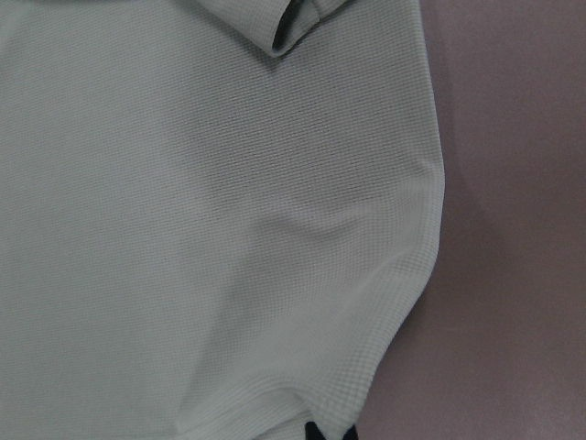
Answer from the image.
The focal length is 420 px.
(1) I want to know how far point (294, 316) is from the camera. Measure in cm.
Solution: That's 24.5 cm.
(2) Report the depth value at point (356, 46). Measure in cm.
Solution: Somewhere near 23.7 cm.
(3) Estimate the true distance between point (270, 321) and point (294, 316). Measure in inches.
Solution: It comes to 0.6 in.
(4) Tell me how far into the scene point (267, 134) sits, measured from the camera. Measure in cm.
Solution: Estimated at 25.0 cm.
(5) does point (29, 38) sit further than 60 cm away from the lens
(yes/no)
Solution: no
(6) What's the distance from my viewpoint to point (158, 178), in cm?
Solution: I'd say 26.8 cm.
